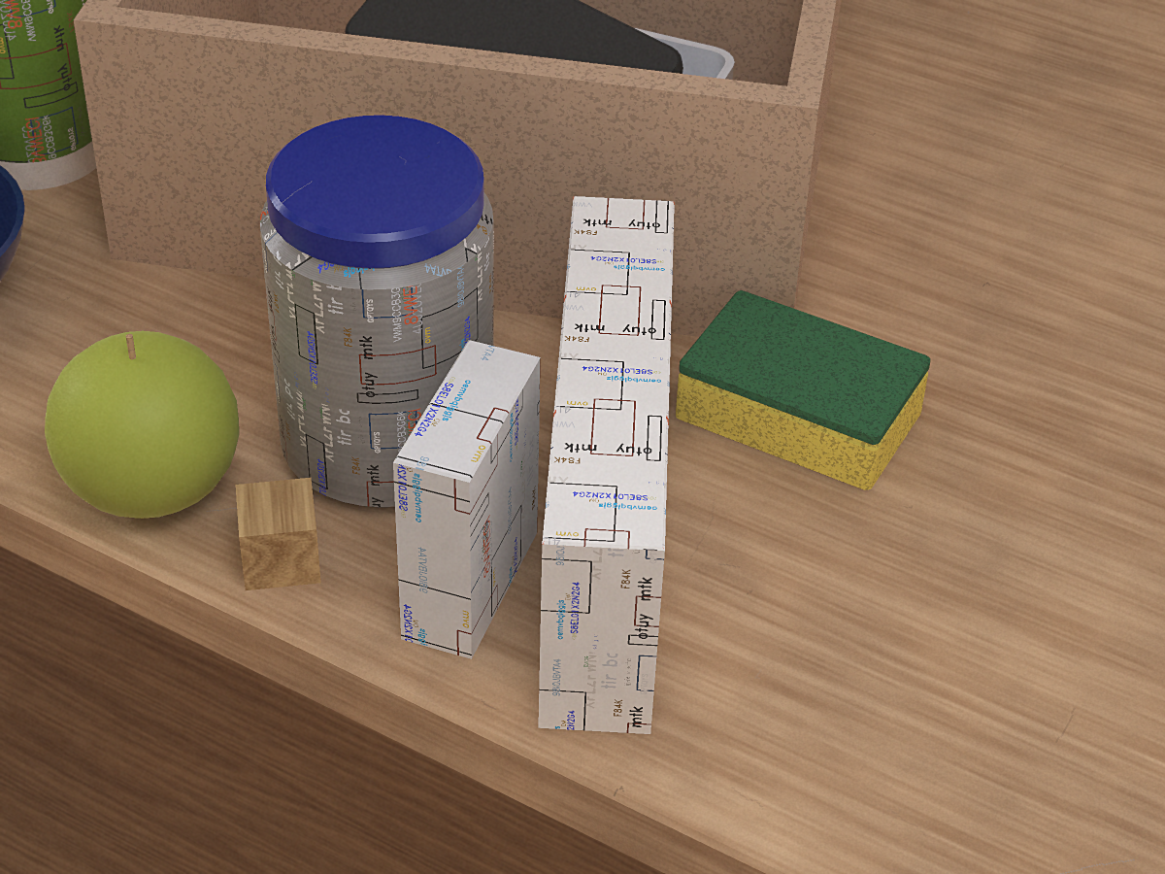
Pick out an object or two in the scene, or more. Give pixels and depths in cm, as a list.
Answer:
- jar (370, 290): 71.8 cm
- block (278, 533): 74.5 cm

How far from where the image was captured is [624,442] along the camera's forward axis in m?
0.69

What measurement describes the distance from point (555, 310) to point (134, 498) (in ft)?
0.70

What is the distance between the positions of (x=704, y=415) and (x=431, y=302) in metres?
0.15

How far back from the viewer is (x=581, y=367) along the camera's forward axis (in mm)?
719

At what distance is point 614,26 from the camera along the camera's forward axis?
903mm

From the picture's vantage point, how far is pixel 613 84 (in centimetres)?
80.3

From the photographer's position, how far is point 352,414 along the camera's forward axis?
757 millimetres

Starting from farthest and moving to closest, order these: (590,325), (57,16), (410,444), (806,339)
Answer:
(57,16) → (806,339) → (590,325) → (410,444)

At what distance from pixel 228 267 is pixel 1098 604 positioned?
0.40 meters

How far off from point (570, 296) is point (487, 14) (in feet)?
0.72

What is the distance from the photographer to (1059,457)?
828mm

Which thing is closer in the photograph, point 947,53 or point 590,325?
point 590,325

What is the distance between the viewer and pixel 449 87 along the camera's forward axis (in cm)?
81.7

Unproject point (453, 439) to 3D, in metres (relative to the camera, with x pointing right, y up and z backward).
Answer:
(-0.043, -0.001, -0.694)

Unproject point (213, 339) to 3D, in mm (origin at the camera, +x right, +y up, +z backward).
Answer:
(-156, 41, -869)

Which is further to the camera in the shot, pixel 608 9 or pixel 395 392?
pixel 608 9

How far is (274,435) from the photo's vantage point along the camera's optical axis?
2.707 feet
